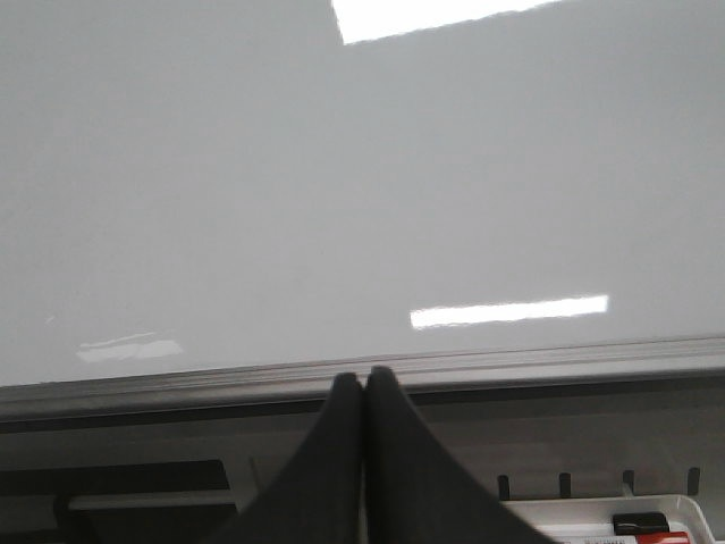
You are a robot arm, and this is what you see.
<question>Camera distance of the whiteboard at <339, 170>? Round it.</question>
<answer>34 cm</answer>
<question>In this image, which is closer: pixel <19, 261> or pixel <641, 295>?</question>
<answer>pixel <641, 295></answer>
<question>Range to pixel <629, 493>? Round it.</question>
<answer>37 cm</answer>
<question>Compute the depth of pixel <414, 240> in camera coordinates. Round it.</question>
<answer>32 cm</answer>
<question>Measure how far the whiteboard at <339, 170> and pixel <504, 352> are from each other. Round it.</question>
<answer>14 cm</answer>
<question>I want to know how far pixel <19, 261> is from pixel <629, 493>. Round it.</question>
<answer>43 cm</answer>
